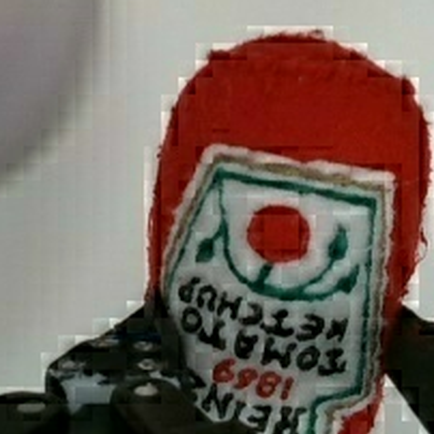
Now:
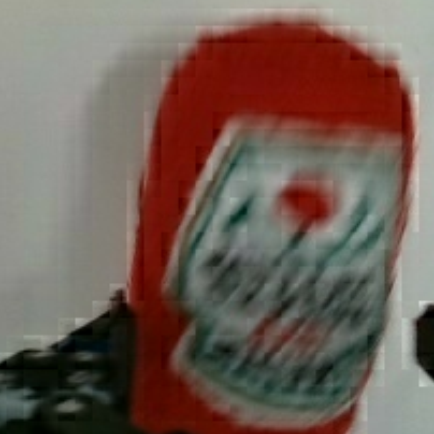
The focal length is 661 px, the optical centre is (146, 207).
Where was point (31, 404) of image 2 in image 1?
on the gripper
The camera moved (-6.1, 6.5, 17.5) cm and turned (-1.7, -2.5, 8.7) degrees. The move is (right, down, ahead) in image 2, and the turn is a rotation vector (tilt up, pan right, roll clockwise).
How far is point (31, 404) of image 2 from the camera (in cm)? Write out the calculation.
Match in image 1: it moves with the camera, so can't triangulate
Depth by eye ≈ 10.5 cm
